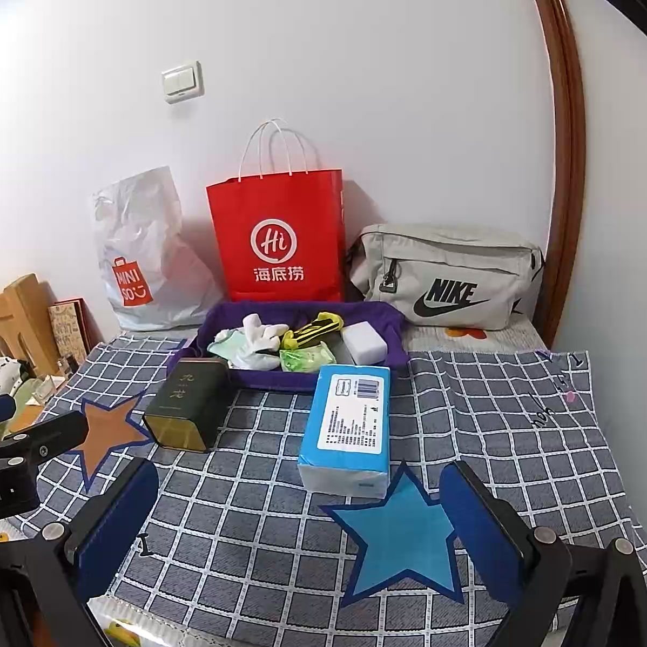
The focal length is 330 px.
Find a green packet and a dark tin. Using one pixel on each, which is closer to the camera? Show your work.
Green packet: pixel (307, 358), depth ≈ 48.0 cm
Dark tin: pixel (188, 404), depth ≈ 38.1 cm
Compare the depths: 38.1 < 48.0
Answer: dark tin
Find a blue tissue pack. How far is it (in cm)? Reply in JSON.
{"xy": [347, 425], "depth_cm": 34.0}
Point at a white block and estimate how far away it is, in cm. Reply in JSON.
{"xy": [366, 342], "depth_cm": 50.0}
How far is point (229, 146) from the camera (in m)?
0.566
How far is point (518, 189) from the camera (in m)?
0.514
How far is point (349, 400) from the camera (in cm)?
36.9
